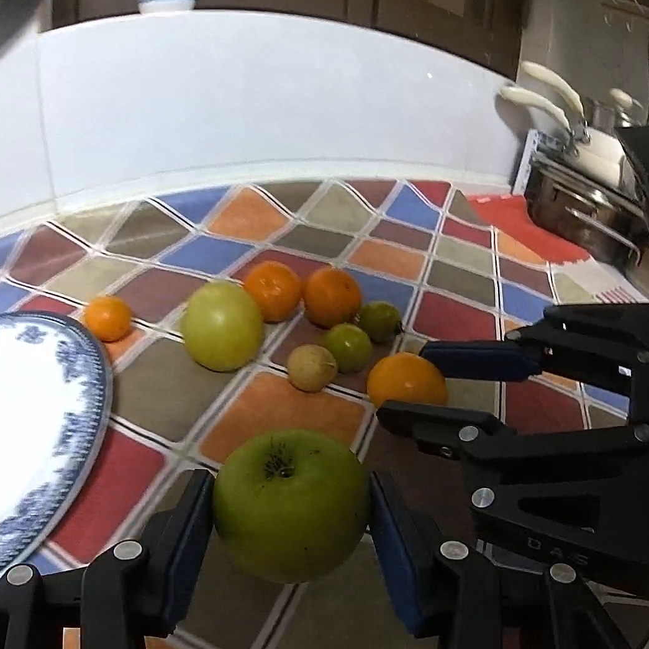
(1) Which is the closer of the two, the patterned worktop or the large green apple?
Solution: The large green apple.
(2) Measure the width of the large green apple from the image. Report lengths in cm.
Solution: ~4.6 cm.
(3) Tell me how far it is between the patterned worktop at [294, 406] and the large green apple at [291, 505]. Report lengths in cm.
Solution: ~11.4 cm.
